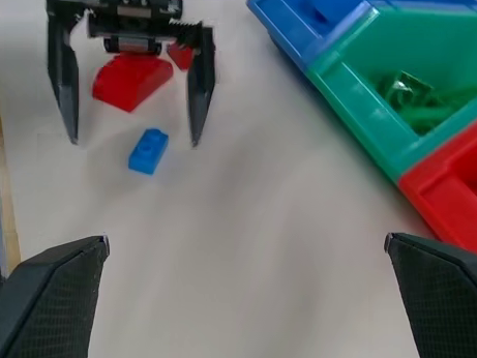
Operator: Looking at this photo, what's the depth of the blue bin @ (315,1)? In inches, please.
Robot: 15.3 inches
Operator: How wide is the red block @ (130,77) where the fingers would close on it? In inches, please.
Robot: 1.4 inches
Operator: i need the depth for the green bin @ (347,71)
In inches, please.
Robot: 11.3 inches
Operator: Can you estimate how far the green bin @ (347,71) is from the red block @ (130,77)? In inches, please.
Robot: 5.9 inches
